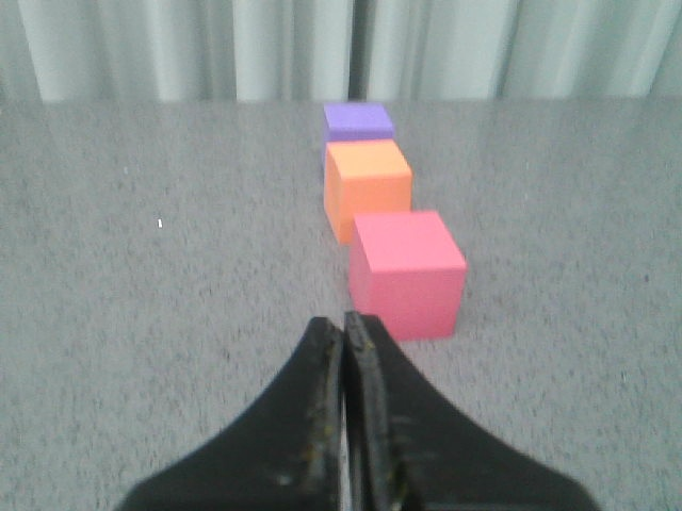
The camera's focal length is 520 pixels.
Depth order question: does the point at (393, 258) come after the point at (630, 129) going away from the camera?

no

Depth order question: does the point at (120, 233) come after the point at (248, 430) going away from the camera?

yes

Depth order question: does the point at (216, 411) come after the point at (435, 205) going away from the camera?

no

How distant is the point at (630, 129) from the point at (216, 411)?

Roughly 62.2 cm in a straight line.

